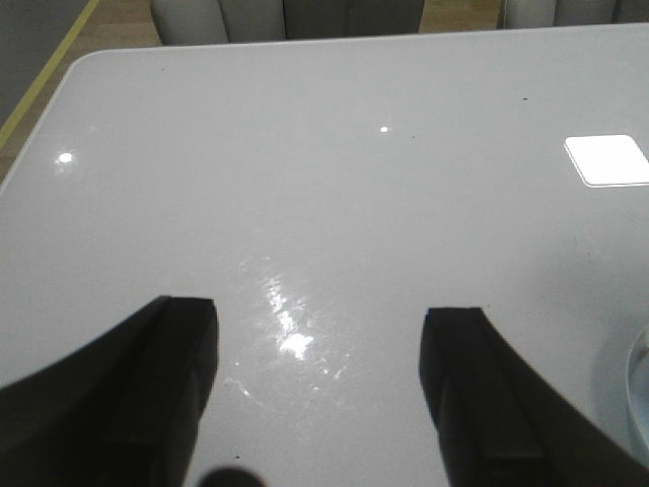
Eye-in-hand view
What's the camera's distance to the spot at pixel [495, 93]? No need to be exact. Tell me briefly.
Answer: 649 millimeters or so.
how far apart the spot at pixel [362, 95] and the spot at pixel [458, 159]
No need to be exact. Tell me briefly.
Answer: That's roughly 168 millimeters.
does the spot at pixel [208, 367] sit further than 50 millimeters away from the lens
Return a boolean.
Answer: True
how much further back is the spot at pixel [186, 70] compared to the spot at pixel [458, 159]
No need to be exact. Tell me briefly.
Answer: 152 millimeters behind.
What distance separates the spot at pixel [329, 26] from the camera? No need to be exact. Tell me briefly.
Answer: Somewhere near 1005 millimeters.
please estimate depth for the spot at pixel [362, 95]
No need to be exact. Tell me briefly.
Answer: It's 659 millimeters away.
I'd like the distance from the camera to the spot at pixel [411, 23]. No need to be exact. Tell me briefly.
Answer: 929 millimeters.
